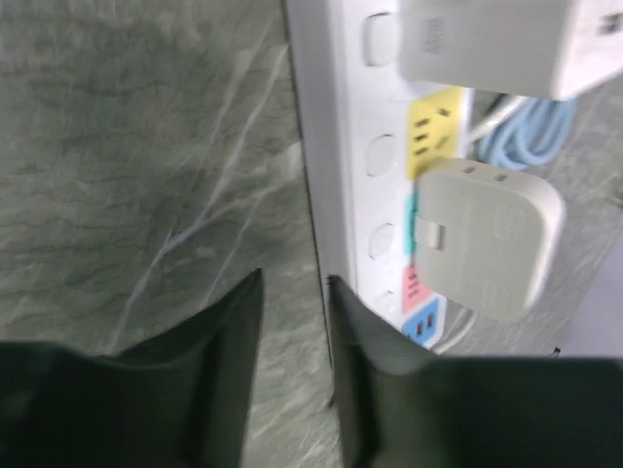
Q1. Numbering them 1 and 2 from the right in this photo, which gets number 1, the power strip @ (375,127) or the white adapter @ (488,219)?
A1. the white adapter

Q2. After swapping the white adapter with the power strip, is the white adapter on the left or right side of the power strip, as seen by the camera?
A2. left

